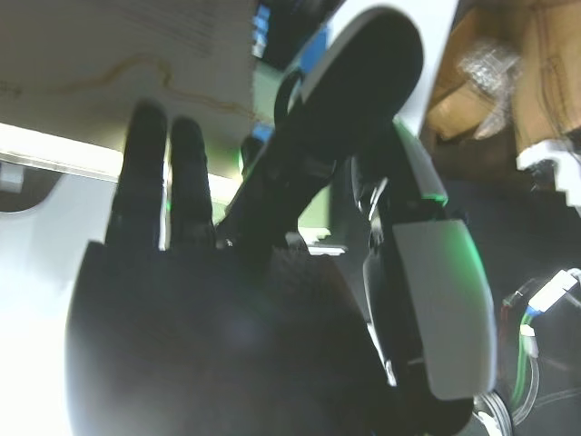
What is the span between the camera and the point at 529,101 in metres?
0.74

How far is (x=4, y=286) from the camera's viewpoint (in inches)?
11.72

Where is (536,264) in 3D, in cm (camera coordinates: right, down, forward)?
(66.1, 7.1, 82.9)

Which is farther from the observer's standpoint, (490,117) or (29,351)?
(490,117)

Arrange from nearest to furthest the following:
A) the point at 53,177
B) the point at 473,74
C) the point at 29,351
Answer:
the point at 53,177, the point at 29,351, the point at 473,74

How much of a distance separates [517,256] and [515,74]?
0.50 meters

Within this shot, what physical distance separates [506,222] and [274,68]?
2.663 ft

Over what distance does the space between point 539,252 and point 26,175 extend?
1.08m

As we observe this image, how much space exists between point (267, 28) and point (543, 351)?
0.96 meters

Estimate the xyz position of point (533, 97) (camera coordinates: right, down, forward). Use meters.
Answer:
(0.578, -0.351, 0.725)

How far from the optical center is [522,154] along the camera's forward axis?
74.0 cm

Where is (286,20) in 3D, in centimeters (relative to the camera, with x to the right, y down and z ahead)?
(-1.6, -25.4, 34.5)

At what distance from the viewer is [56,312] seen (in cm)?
35.2

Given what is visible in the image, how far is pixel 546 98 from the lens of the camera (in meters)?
0.68

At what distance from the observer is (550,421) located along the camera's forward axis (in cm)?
73.2

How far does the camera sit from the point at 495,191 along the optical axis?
91.0 centimetres

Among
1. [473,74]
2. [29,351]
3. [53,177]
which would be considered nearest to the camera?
[53,177]

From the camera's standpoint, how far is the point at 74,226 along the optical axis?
0.37m

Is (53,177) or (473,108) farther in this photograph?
(473,108)

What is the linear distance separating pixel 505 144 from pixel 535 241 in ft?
1.02

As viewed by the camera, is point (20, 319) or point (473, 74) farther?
point (473, 74)

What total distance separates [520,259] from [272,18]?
2.870ft

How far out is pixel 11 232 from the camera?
0.30 m
